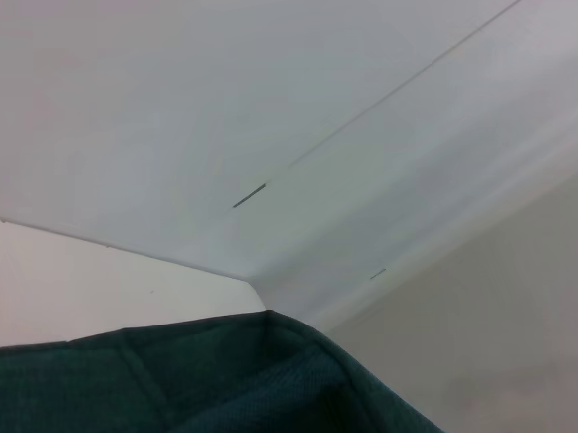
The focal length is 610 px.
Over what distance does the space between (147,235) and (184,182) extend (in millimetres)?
85

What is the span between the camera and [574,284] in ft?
4.563

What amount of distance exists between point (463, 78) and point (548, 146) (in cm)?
50.3

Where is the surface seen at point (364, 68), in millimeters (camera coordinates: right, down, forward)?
(65, -129, 530)

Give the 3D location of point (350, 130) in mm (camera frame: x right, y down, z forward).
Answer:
(63, -88, 623)

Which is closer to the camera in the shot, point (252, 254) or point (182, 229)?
point (182, 229)

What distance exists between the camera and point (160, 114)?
17.25 inches

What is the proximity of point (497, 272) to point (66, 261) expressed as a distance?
1160 millimetres

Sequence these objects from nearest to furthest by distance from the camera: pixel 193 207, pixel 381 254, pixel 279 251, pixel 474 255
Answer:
pixel 193 207 → pixel 279 251 → pixel 381 254 → pixel 474 255

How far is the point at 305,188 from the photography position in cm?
69.3

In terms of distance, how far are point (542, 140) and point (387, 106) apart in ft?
1.724

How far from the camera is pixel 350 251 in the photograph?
40.13 inches

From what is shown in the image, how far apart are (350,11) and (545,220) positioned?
112.9cm

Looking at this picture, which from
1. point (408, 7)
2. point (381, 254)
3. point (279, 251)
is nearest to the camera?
point (408, 7)

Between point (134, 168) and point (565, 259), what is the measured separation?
3.929 ft

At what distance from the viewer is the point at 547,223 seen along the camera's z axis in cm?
142.2

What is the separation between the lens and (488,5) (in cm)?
55.0

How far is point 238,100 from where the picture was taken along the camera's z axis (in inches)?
18.59

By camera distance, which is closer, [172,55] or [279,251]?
[172,55]

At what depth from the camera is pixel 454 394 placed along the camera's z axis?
142.6cm

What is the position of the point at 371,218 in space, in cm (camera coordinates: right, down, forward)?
(12.5, 0.3, 92.3)

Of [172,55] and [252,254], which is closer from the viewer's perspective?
[172,55]

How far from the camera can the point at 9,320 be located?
39.3cm
